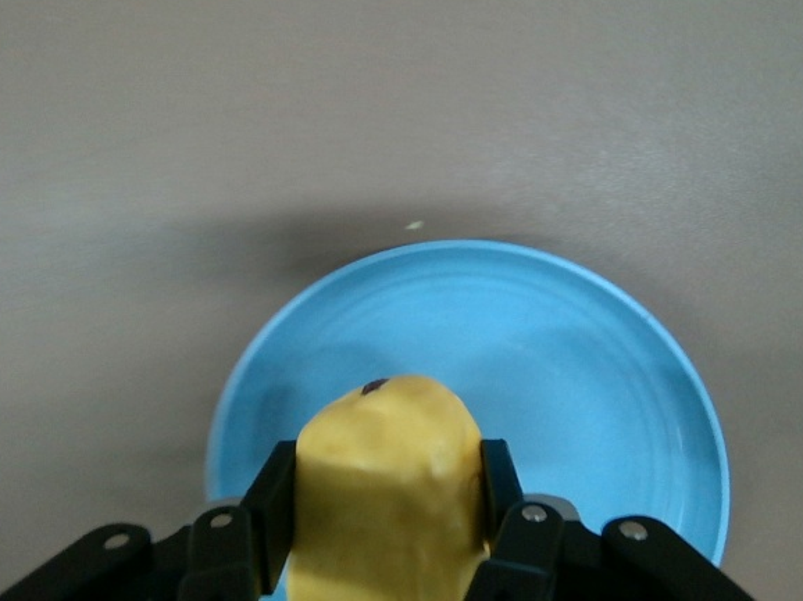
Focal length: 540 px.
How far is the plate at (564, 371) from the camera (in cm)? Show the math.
True size ≈ 17.7 cm
Edges: (242, 356), (716, 416)
Apparent size = sqrt((716 - 242)^2 + (416 - 356)^2) = 478 px
Depth = focal length * true size / apparent size = 540 * 17.7 / 478 = 20.0 cm
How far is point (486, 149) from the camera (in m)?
0.21
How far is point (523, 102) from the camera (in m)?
0.21
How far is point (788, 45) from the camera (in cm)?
19.8
